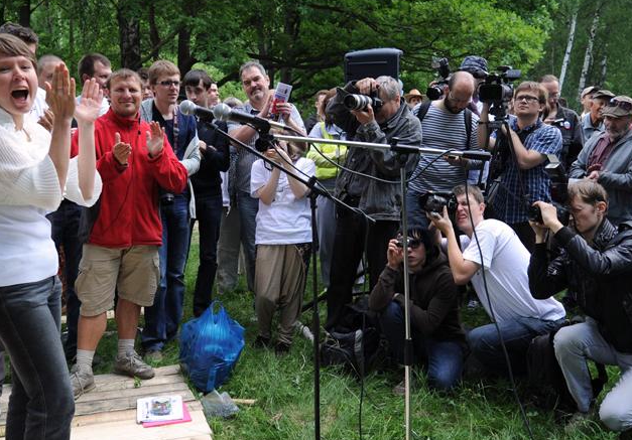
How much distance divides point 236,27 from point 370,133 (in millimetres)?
9096

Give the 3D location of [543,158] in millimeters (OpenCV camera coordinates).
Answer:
(1654, -446, 4735)

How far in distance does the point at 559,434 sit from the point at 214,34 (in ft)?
33.4

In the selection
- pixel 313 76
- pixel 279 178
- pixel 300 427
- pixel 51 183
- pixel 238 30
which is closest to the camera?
pixel 51 183

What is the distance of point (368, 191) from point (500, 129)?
48.7 inches

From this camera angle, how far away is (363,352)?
407 centimetres

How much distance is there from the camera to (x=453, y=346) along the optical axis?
3.98m

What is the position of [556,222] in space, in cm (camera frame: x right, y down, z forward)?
(121, 1, 328)

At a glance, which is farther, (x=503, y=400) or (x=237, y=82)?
(x=237, y=82)

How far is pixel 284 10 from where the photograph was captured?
13.1 m

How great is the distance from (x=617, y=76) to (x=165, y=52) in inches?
639

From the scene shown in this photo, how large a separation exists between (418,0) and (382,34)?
970mm

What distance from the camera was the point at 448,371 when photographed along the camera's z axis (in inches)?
152

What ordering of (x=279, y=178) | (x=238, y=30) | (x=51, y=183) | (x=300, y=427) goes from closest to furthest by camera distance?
(x=51, y=183)
(x=300, y=427)
(x=279, y=178)
(x=238, y=30)

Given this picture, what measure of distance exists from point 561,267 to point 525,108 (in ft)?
5.62

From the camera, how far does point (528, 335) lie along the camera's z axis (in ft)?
12.4

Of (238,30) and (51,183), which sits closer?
(51,183)

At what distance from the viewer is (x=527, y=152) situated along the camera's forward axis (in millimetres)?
4703

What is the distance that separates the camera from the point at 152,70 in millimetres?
4251

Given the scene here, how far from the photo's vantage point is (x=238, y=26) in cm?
1216

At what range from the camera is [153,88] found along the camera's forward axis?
171 inches

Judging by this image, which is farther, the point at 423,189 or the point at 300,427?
the point at 423,189

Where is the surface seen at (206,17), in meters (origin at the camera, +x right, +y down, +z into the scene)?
(-1.92, -3.54, 11.40)
